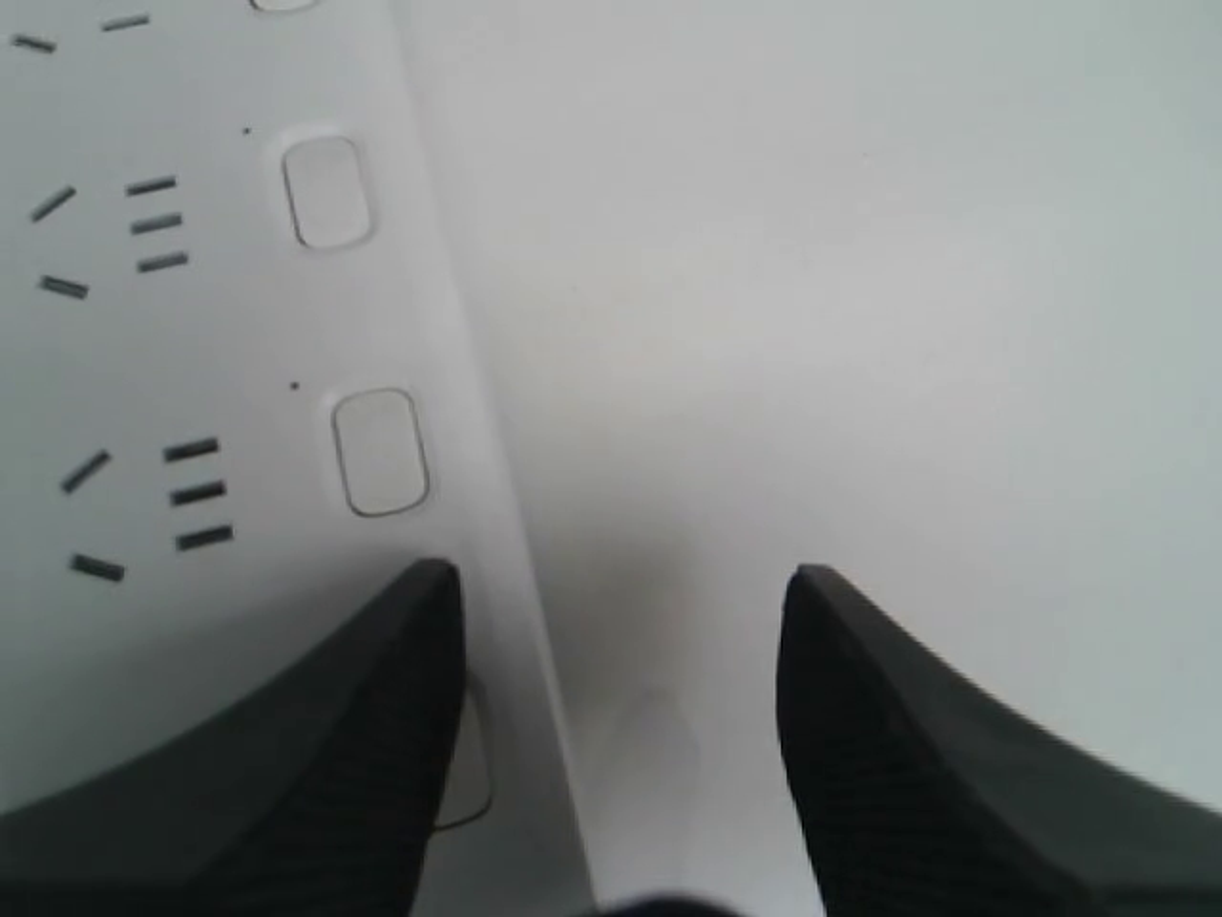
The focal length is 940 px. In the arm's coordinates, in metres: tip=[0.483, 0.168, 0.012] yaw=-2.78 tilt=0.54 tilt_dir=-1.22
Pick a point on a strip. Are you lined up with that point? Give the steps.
Strip: pixel (100, 459)
Where the gripper would land: (613, 661)
Error right in the image ≈ -0.070 m
Error up in the image ≈ 0.027 m
Image right, in the arm's axes = (cos(yaw), sin(yaw)) = (cos(-2.78), sin(-2.78)) = (-0.935, -0.354)
Image up, in the arm's axes = (-sin(yaw), cos(yaw)) = (0.354, -0.935)
Move = error right × image right + error up × image up = -0.070 × (-0.935, -0.354) + 0.027 × (0.354, -0.935) = (0.075, 0.000) m
New position = tip + move = (0.483, 0.168) + (0.075, 0.000) = (0.558, 0.168) m
Length of the move = √(0.075² + 0.000²) = 0.075 m
Lined up (within 0.02 m)? 0.075 ≥ 0.02, so no
